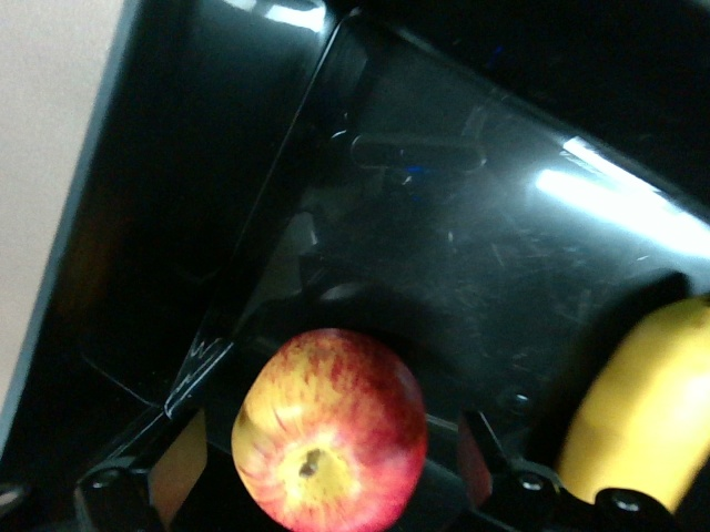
Query: If the photo were rotated 180 degrees, which side of the banana would the apple be on, left or right?
Result: right
Query: Reading the scene right to left like a line of text, which comes first, the banana or the apple?
Result: the banana
